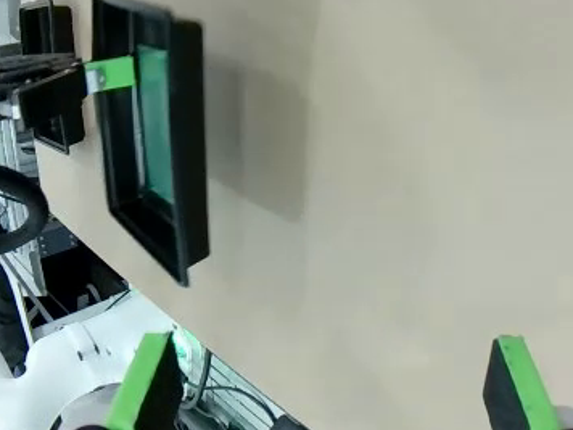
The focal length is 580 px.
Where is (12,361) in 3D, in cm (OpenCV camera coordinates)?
(-100.2, 53.7, 189.1)

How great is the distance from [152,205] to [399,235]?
0.22 m

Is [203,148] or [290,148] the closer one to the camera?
[203,148]

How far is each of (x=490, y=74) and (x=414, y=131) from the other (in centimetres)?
5.9

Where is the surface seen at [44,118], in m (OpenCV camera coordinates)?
(-0.169, -0.065, 0.372)

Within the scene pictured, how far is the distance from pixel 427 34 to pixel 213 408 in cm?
80.1

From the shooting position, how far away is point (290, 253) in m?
0.43

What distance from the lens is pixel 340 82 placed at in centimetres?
34.0

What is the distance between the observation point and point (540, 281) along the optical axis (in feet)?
0.90

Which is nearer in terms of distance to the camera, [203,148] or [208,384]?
[203,148]

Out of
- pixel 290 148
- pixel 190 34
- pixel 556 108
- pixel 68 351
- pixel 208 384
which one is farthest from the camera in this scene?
pixel 208 384

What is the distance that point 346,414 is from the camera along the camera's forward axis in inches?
17.04

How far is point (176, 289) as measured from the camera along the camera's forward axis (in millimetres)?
596

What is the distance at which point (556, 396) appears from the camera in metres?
0.28

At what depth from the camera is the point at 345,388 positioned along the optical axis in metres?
0.42

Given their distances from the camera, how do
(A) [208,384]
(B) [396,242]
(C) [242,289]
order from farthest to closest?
(A) [208,384]
(C) [242,289]
(B) [396,242]

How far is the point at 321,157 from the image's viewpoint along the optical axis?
372mm

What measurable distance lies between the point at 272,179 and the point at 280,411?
1.581ft

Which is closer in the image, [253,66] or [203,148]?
[203,148]

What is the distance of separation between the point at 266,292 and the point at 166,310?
0.684 feet

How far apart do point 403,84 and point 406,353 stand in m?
0.17

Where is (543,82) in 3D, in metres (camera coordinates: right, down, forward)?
(0.119, -0.061, 0.243)

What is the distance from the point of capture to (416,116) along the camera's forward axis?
0.30 meters
